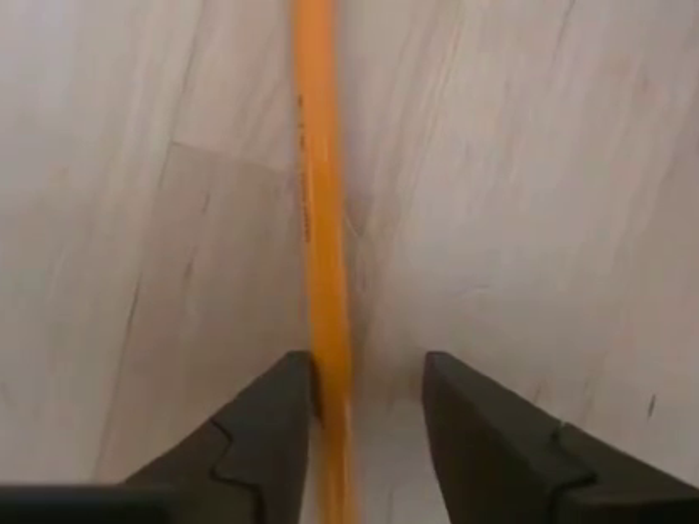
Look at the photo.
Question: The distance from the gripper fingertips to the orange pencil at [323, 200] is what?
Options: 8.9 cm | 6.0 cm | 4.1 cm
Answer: 4.1 cm

